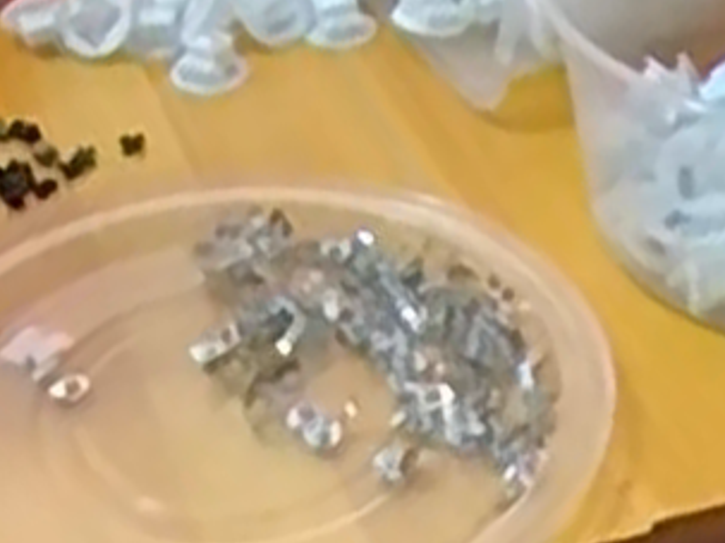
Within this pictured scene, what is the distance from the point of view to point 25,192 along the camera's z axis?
2.340 feet

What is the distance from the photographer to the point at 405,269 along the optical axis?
63.6 centimetres

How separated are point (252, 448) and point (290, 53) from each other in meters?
0.267

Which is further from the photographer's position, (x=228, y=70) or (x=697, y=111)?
(x=228, y=70)

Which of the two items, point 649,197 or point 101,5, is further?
point 101,5

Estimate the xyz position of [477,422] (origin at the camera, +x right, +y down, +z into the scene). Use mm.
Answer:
(37, 48, 575)

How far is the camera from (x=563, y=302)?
2.024 feet

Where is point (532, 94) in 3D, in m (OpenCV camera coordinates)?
(0.068, -0.071, 0.729)

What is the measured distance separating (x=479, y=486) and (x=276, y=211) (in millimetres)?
161

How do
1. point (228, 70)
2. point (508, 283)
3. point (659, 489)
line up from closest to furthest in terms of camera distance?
point (659, 489)
point (508, 283)
point (228, 70)

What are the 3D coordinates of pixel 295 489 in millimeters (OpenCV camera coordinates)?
(-21, 68, 557)

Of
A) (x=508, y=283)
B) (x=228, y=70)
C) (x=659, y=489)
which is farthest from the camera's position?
(x=228, y=70)

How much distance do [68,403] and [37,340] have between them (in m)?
0.034

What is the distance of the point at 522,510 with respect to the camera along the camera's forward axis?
1.745 ft

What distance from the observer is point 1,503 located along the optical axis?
560mm

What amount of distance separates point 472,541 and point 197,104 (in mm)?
307

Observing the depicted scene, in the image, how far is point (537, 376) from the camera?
59.0cm

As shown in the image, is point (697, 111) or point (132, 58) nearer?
point (697, 111)

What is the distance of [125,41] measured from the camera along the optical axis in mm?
798

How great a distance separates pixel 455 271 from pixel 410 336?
0.035 m

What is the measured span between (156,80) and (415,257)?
188mm

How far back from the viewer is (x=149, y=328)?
0.626 metres

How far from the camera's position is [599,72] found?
684mm
